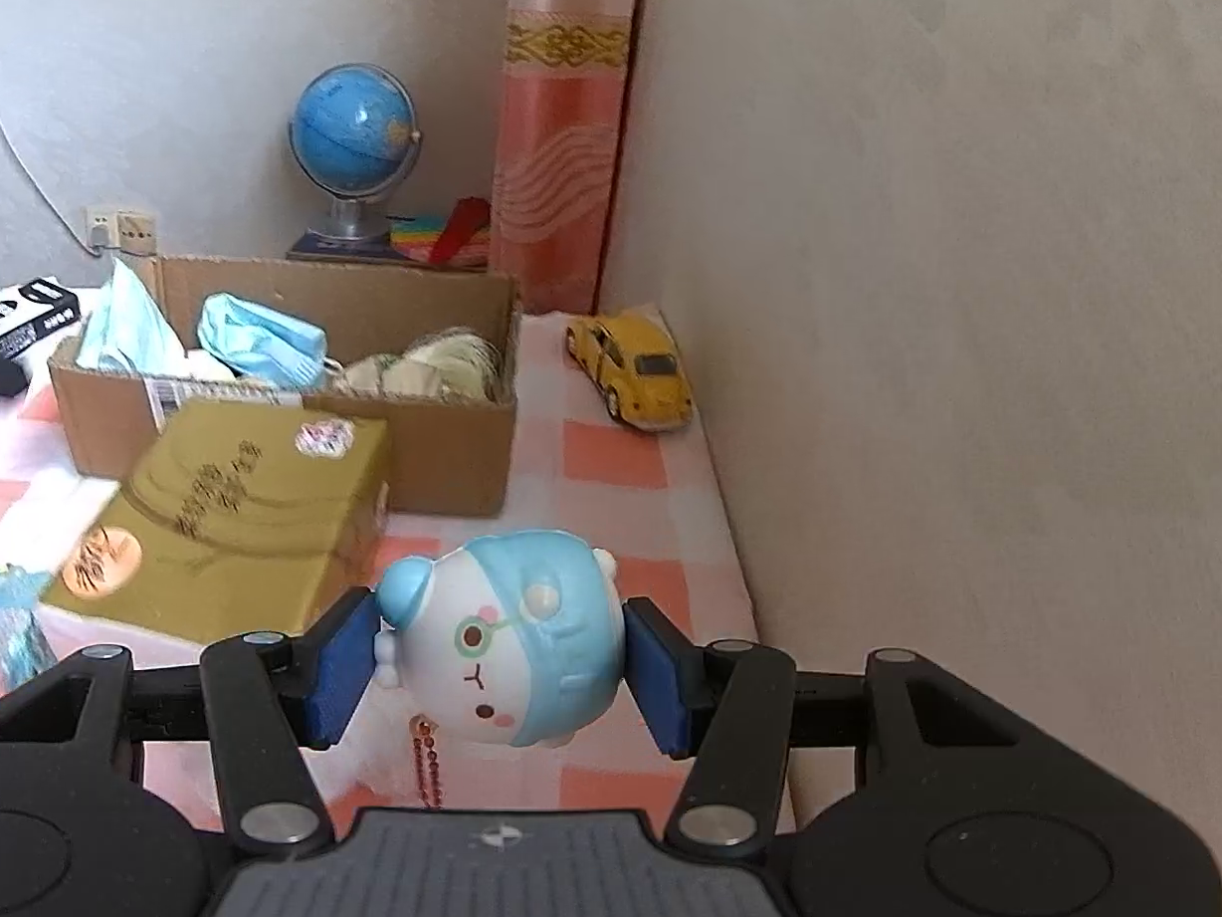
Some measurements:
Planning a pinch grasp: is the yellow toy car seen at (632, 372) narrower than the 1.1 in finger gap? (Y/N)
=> N
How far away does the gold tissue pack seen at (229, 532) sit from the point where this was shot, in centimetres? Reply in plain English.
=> The depth of the gold tissue pack seen at (229, 532) is 23.7 cm.
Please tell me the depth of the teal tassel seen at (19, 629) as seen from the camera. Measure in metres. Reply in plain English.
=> Measured from the camera, the teal tassel seen at (19, 629) is 0.241 m away.
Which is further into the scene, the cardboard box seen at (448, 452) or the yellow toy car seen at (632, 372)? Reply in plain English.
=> Seen from the camera, of the cardboard box seen at (448, 452) and the yellow toy car seen at (632, 372) the further one is the yellow toy car.
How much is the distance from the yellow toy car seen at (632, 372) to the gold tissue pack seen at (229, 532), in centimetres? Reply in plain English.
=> A straight line from the yellow toy car seen at (632, 372) to the gold tissue pack seen at (229, 532) would be 25.6 cm long.
